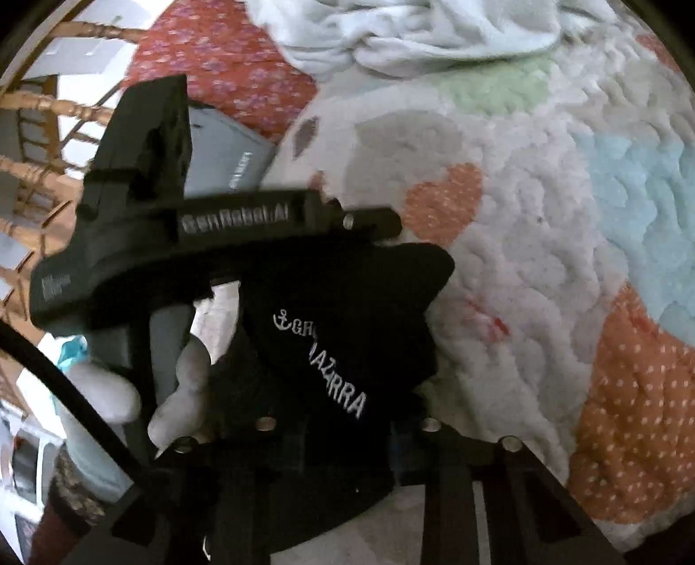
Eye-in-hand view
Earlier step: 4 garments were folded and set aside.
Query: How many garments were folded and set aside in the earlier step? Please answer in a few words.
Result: 4 garments
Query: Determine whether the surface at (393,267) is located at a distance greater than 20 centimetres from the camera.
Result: No.
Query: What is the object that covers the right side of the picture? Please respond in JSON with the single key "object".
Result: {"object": "patchwork quilt"}
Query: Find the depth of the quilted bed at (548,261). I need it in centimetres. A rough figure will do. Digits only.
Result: 8
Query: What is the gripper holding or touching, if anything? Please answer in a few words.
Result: A black fabric item
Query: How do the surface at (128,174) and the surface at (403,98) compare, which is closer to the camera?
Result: surface at (128,174)
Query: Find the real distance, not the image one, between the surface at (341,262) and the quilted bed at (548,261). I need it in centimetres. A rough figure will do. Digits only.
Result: 8
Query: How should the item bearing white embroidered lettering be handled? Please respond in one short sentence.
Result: Grip it gently and avoid snagging the embroidery.
